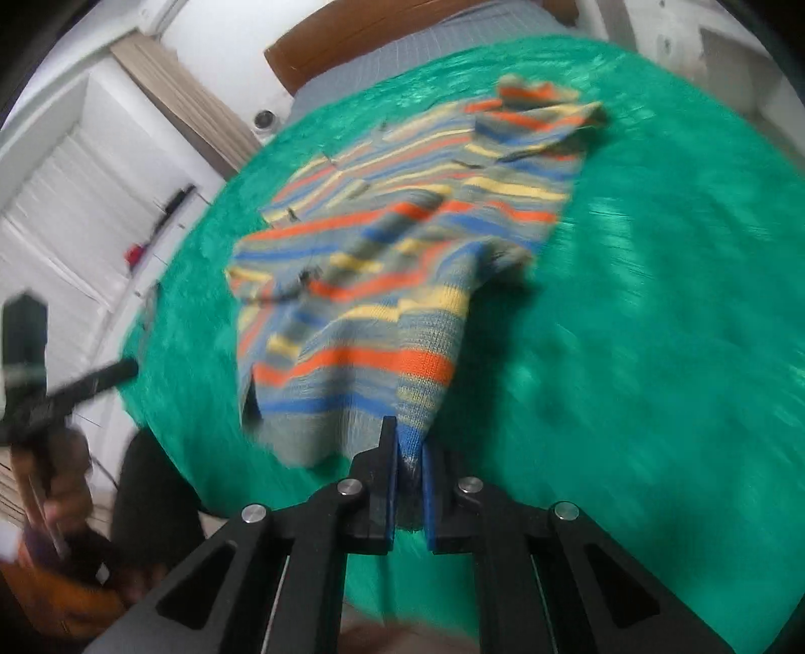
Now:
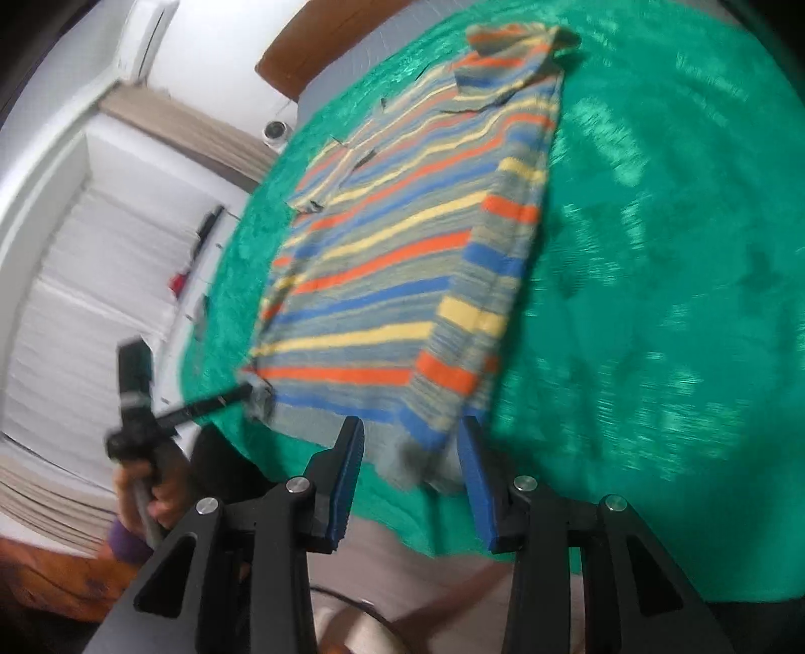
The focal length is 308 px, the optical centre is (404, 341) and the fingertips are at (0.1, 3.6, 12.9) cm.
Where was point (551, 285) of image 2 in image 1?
[534, 409]
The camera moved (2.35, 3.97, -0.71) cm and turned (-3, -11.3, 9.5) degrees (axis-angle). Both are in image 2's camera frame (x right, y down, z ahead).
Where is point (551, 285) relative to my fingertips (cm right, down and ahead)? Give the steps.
Match in image 1: (534, 409)
Lens distortion: too large to triangulate
Estimated depth ~ 13.0 cm
Right of the camera ~ 6.8 cm
Down from the camera ~ -2.6 cm
From the fingertips = (right, down, depth) - fingertips = (6.8, -2.6, 13.0) - (0.1, 3.6, 12.9) = (6.7, -6.2, 0.1) cm
Between the fingers? no
